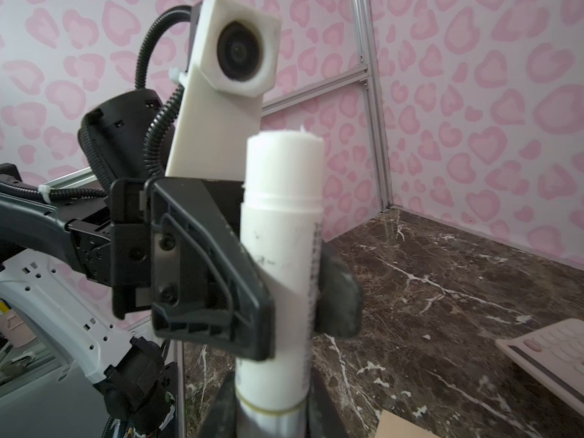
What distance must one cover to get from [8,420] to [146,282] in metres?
0.76

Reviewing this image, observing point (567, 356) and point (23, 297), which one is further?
point (567, 356)

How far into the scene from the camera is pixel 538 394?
1.129ft

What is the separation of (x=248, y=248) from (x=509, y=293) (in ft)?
1.87

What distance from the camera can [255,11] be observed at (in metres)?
0.10

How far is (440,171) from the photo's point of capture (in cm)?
69.5

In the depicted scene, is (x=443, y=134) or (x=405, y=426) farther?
(x=443, y=134)

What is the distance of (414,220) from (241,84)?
2.412 ft

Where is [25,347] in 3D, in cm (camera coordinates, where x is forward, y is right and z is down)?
(69.6, -81.0, 36.6)

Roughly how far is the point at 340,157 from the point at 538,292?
1.723 ft

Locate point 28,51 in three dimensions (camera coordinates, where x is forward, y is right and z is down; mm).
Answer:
(456, -525, -313)

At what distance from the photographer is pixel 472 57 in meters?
0.54

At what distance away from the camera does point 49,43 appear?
18.39 inches

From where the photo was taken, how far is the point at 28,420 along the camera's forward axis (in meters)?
0.48

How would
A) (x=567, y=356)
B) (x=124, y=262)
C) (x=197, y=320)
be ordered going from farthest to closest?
(x=567, y=356)
(x=124, y=262)
(x=197, y=320)

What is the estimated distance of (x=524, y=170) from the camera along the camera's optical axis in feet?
1.75

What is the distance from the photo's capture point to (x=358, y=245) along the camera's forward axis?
715 mm

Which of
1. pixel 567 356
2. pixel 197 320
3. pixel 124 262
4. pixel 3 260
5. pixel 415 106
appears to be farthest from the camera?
pixel 415 106

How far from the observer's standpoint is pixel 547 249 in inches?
21.66

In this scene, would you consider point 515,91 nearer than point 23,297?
No

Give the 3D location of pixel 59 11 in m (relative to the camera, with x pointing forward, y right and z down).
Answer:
(0.463, -0.463, -0.387)

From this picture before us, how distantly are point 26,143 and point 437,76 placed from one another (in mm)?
913
